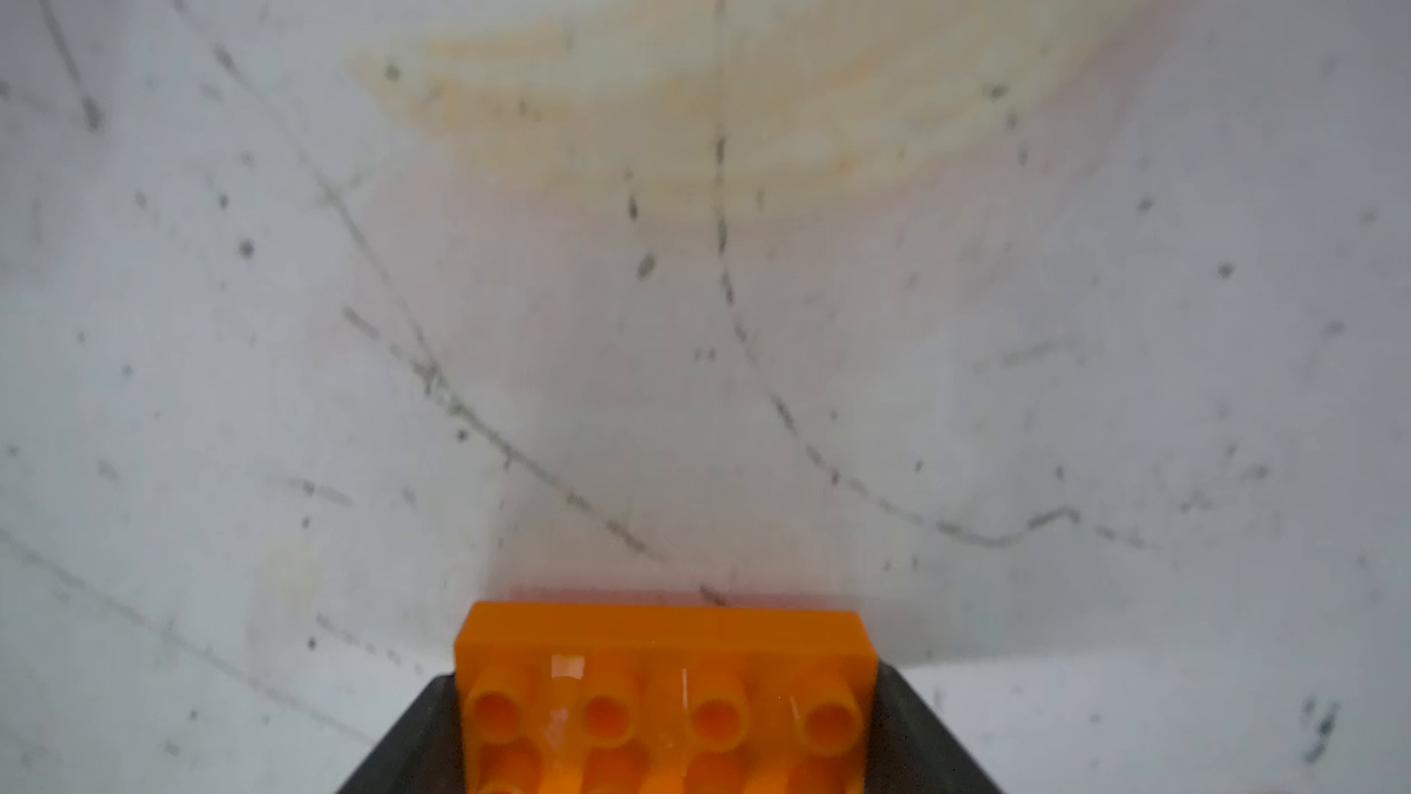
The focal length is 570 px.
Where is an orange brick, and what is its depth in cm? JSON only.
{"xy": [637, 713], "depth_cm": 8.3}
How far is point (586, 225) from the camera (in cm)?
8.5
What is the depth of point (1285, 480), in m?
0.091
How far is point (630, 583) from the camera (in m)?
0.100
